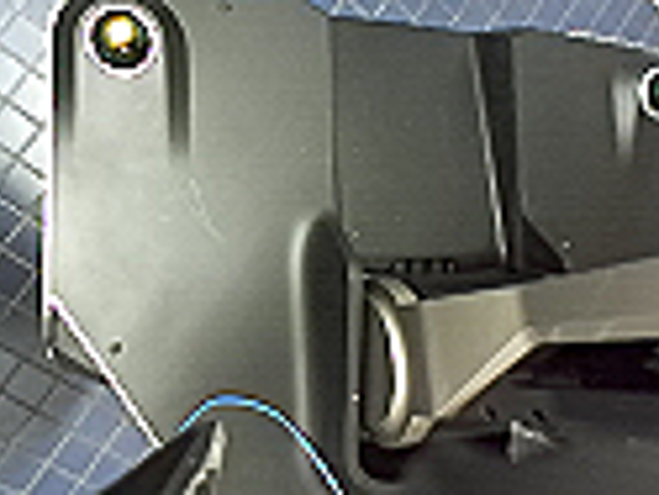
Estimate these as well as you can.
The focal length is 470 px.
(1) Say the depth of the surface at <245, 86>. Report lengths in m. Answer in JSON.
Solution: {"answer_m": 0.395}
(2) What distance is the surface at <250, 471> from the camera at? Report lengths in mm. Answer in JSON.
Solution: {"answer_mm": 361}
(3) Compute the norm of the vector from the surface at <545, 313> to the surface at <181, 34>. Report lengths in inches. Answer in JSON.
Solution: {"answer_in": 13.2}
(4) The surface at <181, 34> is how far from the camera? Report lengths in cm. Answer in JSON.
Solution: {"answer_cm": 37.7}
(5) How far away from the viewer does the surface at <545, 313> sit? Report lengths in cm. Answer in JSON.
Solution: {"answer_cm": 25.1}
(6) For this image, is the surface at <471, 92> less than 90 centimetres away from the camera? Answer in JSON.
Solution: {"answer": true}
